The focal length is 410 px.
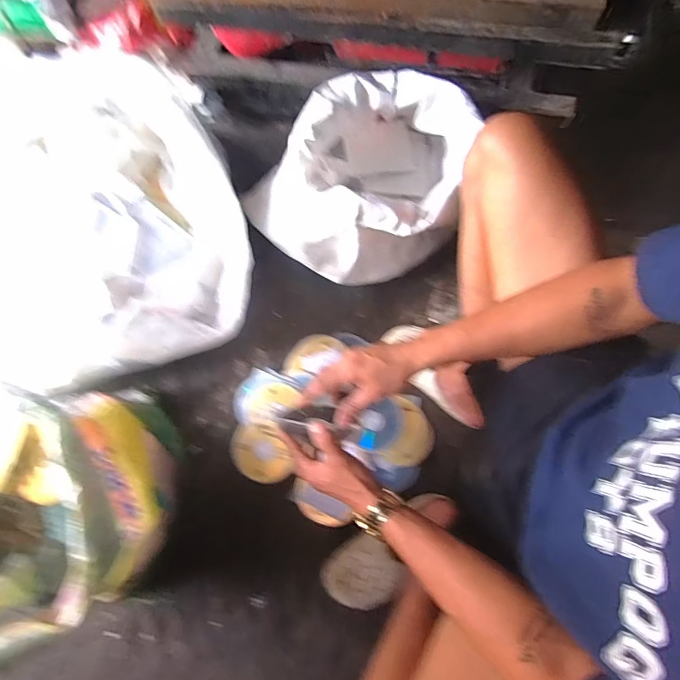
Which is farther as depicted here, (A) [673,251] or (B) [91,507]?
(B) [91,507]

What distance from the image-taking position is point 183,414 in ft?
2.76

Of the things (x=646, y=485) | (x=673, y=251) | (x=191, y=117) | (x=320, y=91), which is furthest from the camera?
(x=320, y=91)

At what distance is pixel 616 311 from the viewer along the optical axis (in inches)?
16.58

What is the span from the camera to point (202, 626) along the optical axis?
0.74m

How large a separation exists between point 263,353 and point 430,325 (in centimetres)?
36.2

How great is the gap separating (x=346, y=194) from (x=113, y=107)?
536 millimetres

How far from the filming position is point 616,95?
0.92 m

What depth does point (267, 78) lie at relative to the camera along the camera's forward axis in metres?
0.78

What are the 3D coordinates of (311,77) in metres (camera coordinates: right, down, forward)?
(-0.055, -0.498, 0.774)

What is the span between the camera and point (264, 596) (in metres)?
0.75

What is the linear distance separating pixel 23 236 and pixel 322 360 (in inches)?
22.81

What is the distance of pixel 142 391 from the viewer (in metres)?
0.83

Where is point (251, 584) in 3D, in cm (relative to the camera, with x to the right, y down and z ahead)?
(-16.3, 45.0, 74.8)

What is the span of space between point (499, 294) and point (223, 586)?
695mm

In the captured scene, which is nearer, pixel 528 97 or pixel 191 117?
pixel 191 117

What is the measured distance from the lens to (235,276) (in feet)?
2.29

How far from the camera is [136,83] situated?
761 mm

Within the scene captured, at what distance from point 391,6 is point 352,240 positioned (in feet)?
1.14

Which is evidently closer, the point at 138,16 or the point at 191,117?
the point at 191,117

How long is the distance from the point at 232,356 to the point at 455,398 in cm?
46.2

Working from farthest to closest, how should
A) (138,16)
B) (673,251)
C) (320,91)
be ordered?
(138,16) > (320,91) > (673,251)

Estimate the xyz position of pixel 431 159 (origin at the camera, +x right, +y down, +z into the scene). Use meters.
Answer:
(0.183, -0.364, 0.819)
